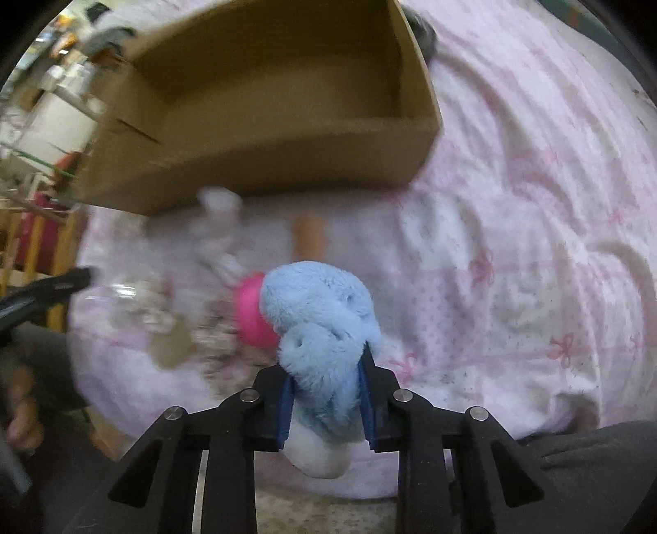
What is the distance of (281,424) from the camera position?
0.072m

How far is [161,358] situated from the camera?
0.174 meters

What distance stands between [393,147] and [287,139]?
5.7 cm

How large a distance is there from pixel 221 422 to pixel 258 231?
14.6 centimetres

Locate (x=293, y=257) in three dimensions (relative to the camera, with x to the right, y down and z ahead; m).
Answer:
(-0.023, -0.019, 0.175)

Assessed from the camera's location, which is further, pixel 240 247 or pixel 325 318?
pixel 240 247

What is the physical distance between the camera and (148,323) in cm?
19.1

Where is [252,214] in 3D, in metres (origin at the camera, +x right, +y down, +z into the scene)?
(-0.058, -0.055, 0.186)

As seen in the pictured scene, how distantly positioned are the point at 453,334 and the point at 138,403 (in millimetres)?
268

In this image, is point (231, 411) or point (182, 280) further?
point (182, 280)

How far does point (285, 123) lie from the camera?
19.7 centimetres

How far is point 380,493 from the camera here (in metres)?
0.133

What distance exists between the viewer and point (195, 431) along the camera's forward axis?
63 mm

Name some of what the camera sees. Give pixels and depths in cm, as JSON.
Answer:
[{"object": "pink quilt", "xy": [513, 246], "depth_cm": 13.9}, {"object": "light blue plush toy", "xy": [320, 311], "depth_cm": 10.6}]

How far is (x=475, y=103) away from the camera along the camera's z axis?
0.178m

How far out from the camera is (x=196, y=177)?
0.486 feet

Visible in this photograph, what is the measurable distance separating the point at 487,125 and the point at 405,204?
145mm

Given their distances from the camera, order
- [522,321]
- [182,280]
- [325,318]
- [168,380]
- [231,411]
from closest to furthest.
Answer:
[231,411]
[325,318]
[522,321]
[168,380]
[182,280]
